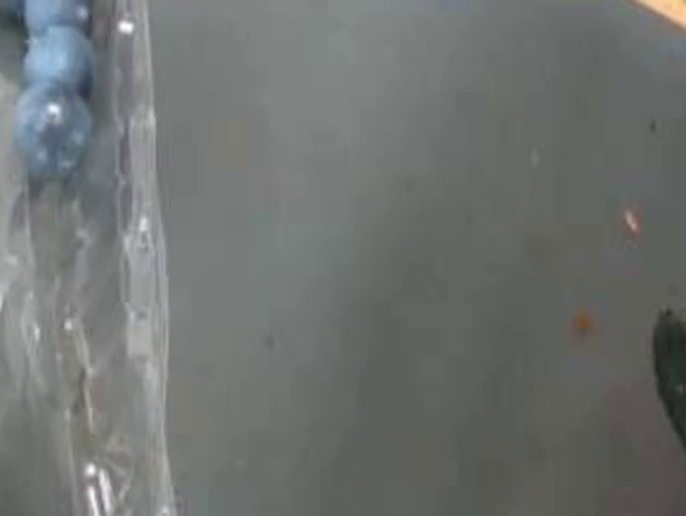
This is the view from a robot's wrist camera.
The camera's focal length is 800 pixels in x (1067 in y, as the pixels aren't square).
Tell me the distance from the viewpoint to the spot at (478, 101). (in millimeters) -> 268 millimeters.
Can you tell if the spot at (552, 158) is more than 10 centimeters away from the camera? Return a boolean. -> True
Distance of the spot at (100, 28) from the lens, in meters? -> 0.232 meters.
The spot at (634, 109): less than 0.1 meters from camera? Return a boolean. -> False
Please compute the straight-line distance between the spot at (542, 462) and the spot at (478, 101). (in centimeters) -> 9.8 centimeters.
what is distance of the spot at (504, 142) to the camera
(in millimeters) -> 262 millimeters.
